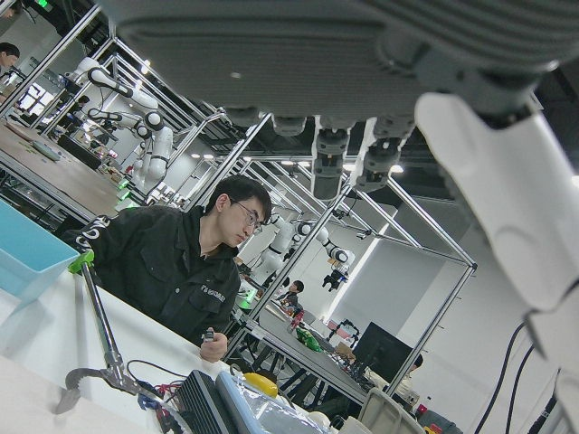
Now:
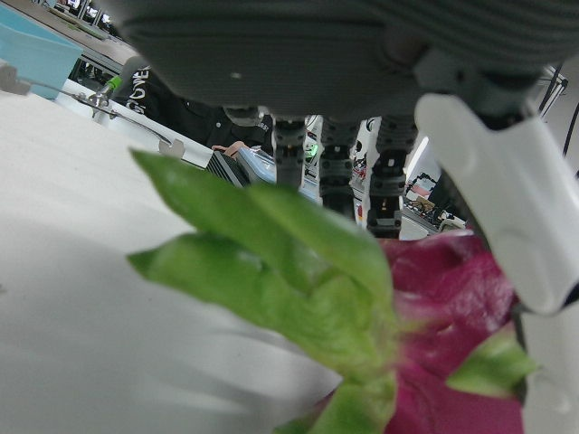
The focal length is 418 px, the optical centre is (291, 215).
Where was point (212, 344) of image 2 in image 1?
out of view
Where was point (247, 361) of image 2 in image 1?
out of view
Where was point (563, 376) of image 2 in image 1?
out of view
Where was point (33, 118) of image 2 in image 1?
out of view
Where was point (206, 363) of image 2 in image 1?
out of view
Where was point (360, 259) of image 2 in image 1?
out of view
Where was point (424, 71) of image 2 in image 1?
on the gripper
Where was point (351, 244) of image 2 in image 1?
out of view
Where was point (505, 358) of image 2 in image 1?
out of view
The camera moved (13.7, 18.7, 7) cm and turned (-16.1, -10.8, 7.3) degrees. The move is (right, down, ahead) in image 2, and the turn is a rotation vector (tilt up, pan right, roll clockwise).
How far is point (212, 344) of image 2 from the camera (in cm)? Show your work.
Same point in image 1: out of view, so can't triangulate
Depth by eye ≈ 18.5 cm
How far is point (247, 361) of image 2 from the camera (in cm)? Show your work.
Same point in image 1: out of view, so can't triangulate
Depth by eye ≈ 18.6 cm
